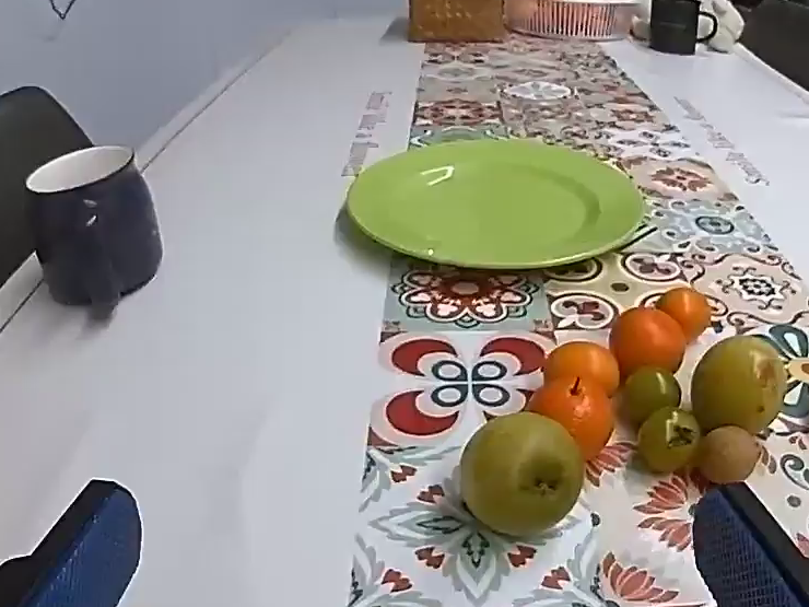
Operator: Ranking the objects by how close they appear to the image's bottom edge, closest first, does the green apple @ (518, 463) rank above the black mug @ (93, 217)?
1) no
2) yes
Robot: 2) yes
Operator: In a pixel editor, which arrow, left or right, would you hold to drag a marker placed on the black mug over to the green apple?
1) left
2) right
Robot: 2) right
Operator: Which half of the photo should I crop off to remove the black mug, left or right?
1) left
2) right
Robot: 1) left
